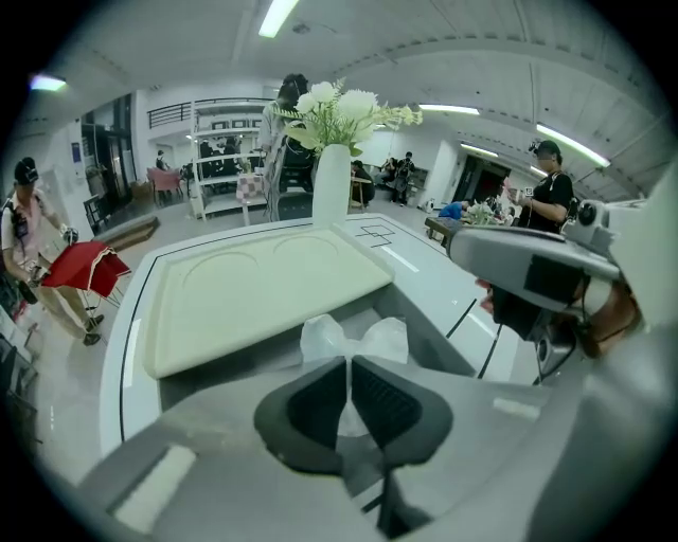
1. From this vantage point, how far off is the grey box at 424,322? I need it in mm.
Approximately 152 millimetres
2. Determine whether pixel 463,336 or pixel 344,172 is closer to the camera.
Pixel 463,336
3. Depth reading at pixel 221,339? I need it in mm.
Approximately 95 millimetres
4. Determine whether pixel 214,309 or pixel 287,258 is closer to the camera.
Pixel 214,309
